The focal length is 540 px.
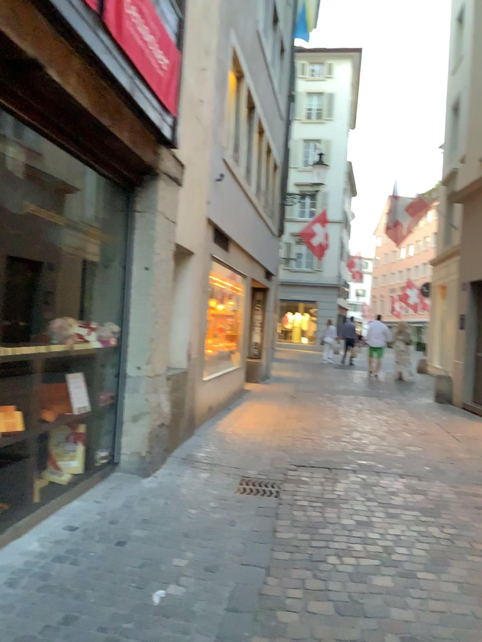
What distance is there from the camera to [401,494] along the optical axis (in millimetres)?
4512

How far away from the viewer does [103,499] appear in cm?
388

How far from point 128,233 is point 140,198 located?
0.32 m

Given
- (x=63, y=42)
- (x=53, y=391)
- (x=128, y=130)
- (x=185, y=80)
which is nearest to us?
(x=63, y=42)

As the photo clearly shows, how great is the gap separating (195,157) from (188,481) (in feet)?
9.45

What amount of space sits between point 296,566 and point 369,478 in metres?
2.06

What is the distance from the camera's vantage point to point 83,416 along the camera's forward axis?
416cm

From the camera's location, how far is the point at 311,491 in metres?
4.51

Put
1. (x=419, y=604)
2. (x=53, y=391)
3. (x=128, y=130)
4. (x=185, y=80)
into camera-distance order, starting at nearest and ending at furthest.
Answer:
(x=419, y=604) → (x=128, y=130) → (x=53, y=391) → (x=185, y=80)

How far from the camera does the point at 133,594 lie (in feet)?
8.66

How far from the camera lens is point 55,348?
3.92 m

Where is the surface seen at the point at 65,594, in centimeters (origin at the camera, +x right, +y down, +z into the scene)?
(-83, 134, 256)

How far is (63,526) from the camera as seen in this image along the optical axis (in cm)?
332

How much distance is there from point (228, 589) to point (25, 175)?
10.0ft

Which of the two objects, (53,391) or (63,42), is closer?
(63,42)

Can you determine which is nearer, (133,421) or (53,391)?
(53,391)

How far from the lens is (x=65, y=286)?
15.0 ft

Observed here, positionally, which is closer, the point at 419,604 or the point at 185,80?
the point at 419,604

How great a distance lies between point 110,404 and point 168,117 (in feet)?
7.57

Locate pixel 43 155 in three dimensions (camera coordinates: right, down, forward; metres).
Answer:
(-1.44, -1.16, 3.91)

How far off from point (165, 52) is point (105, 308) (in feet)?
6.82

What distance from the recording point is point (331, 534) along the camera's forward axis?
3.57 meters

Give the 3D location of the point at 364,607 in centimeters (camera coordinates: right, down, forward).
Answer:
(61, 145, 265)
